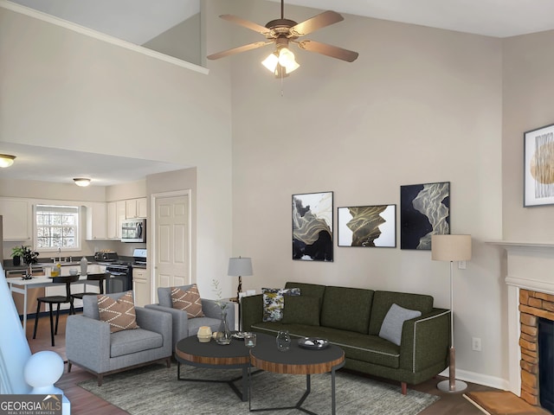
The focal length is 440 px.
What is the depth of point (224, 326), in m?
4.148
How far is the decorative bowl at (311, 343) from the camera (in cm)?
385.4
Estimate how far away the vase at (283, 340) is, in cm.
374.8
